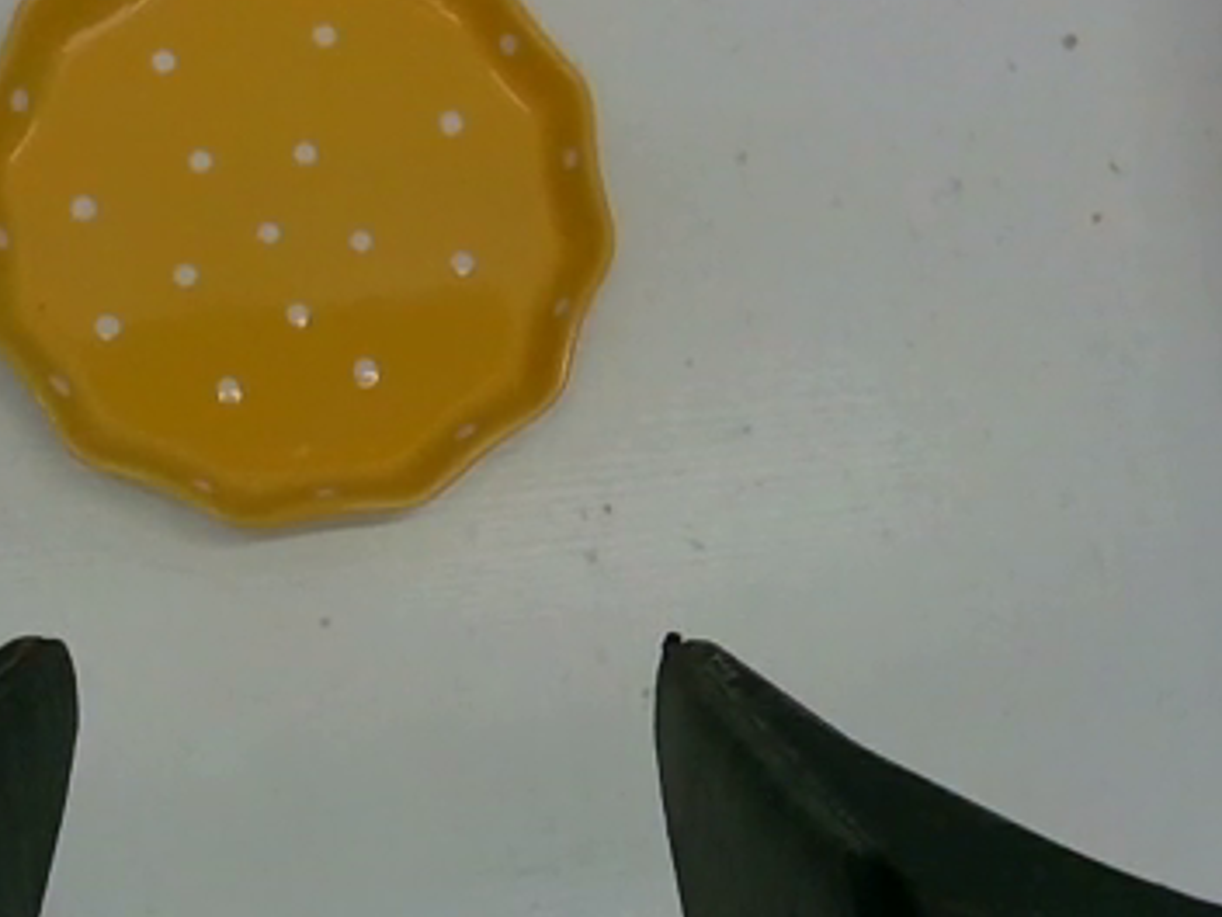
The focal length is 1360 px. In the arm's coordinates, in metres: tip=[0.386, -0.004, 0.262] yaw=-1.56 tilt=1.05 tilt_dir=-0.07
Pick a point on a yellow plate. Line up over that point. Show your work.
Yellow plate: at (286, 199)
Where the gripper would land: (290, 715)
Offset right in the image ≈ -0.002 m
Offset up in the image ≈ 0.154 m
Image right, in the arm's axes = (cos(yaw), sin(yaw)) = (cos(-1.56), sin(-1.56)) = (0.011, -1.000)
Image up, in the arm's axes = (-sin(yaw), cos(yaw)) = (1.000, 0.011)
Move = offset right × image right + offset up × image up = -0.002 × (0.011, -1.000) + 0.154 × (1.000, 0.011) = (0.154, 0.004) m
Goal = tip + move = (0.386, -0.004) + (0.154, 0.004) = (0.540, 0.000) m
Length of the move = √(0.154² + 0.004²) = 0.154 m
Lined up already (within 0.02 m)? 0.154 ≥ 0.02, so no
